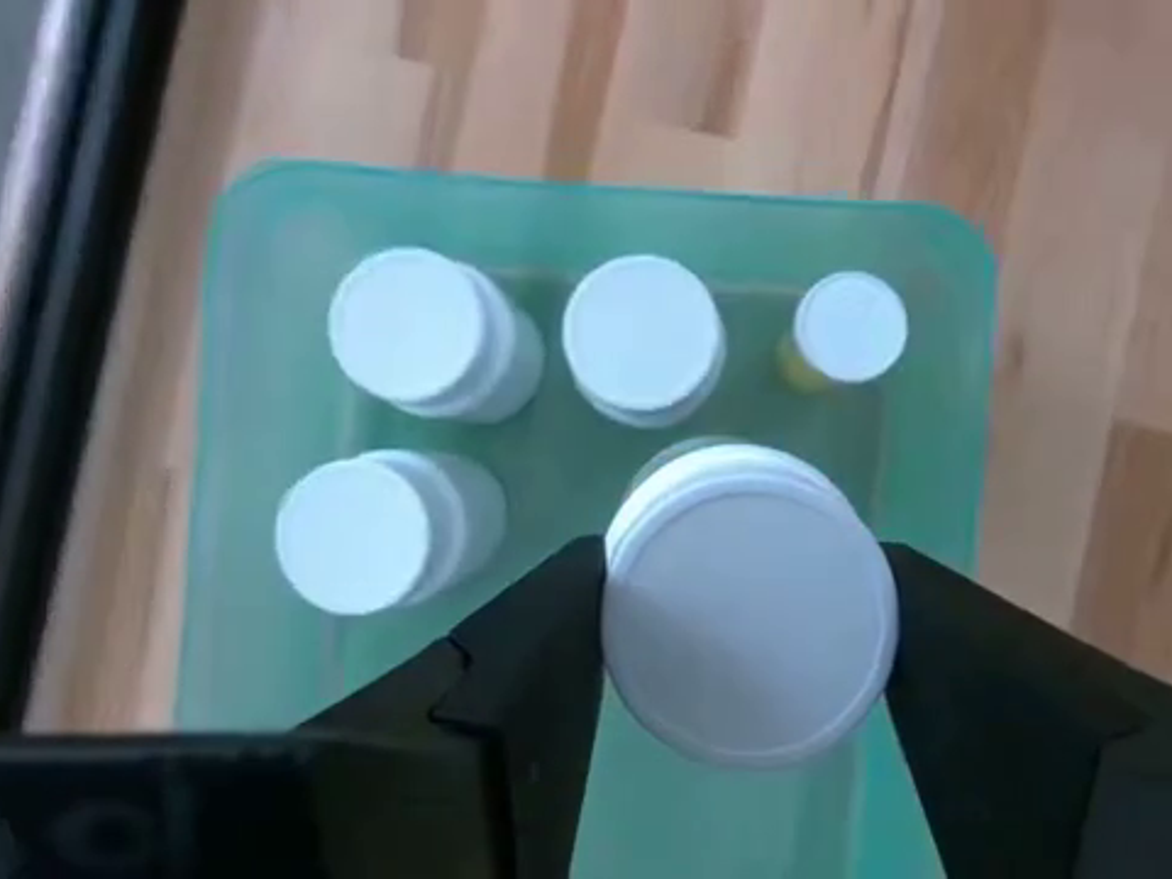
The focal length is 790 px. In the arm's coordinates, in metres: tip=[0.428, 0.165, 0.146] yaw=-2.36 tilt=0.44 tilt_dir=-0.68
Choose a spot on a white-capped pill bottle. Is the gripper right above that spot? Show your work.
White-capped pill bottle: pixel (748, 599)
Where the gripper would land: (750, 585)
Gap right in the picture ≈ -0.001 m
Gap up in the picture ≈ 0.000 m
Picture right, in the arm's axes = (cos(yaw), sin(yaw)) = (cos(-2.36), sin(-2.36)) = (-0.710, -0.704)
Picture up, in the arm's axes = (-sin(yaw), cos(yaw)) = (0.704, -0.710)
Move = gap right · picture right + gap up · picture up = -0.001 · (-0.710, -0.704) + 0.000 · (0.704, -0.710) = (0.001, 0.001) m
Goal = tip + move = (0.428, 0.165) + (0.001, 0.001) = (0.429, 0.166) m
Distance to move = √(0.001² + 0.001²) = 0.001 m
Lined up (within 0.02 m)? 0.001 < 0.02, so yes
